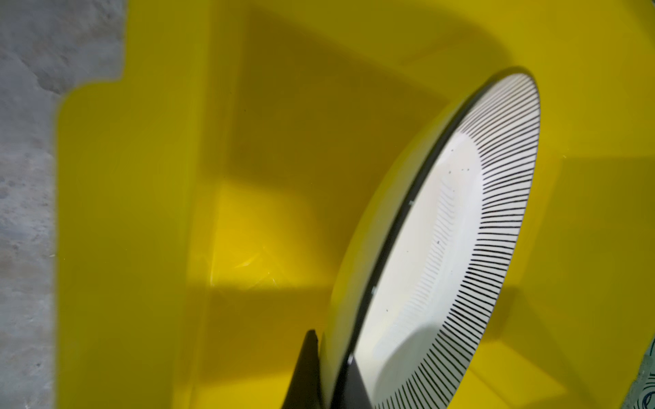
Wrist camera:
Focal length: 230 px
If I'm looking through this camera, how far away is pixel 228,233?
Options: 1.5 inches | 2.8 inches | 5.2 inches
5.2 inches
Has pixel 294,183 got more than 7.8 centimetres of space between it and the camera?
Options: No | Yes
Yes
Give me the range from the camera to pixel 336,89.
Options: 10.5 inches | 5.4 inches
5.4 inches
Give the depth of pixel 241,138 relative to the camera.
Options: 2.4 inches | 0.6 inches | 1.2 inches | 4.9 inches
4.9 inches
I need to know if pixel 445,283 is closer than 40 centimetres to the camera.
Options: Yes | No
Yes
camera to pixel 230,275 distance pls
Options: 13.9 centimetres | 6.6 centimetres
13.9 centimetres
